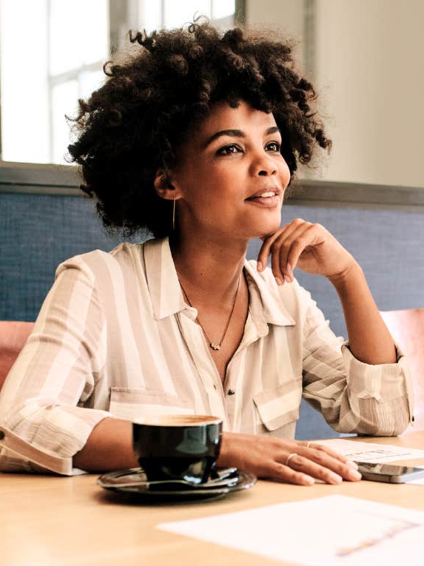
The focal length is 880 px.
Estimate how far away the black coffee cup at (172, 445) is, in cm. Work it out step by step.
Opposite edges: (132, 449), (221, 449)
Real size across the line of sight ~ 8.8 cm
Size in pixels = 221 - 132 = 89 px
Depth = focal length * real size / size in pixels = 880 * 8.8 / 89 = 87.0 cm
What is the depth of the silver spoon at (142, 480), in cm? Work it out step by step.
Opposite edges: (98, 479), (238, 478)
Real size across the line of sight ~ 14.5 cm
Size in pixels = sqrt((238 - 98)**2 + (479 - 478)**2) = 140 px
Depth = focal length * real size / size in pixels = 880 * 14.5 / 140 = 91.1 cm
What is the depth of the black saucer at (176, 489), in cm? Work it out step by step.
Opposite edges: (97, 482), (255, 482)
Real size across the line of sight ~ 15.9 cm
Size in pixels = 255 - 97 = 158 px
Depth = focal length * real size / size in pixels = 880 * 15.9 / 158 = 88.6 cm
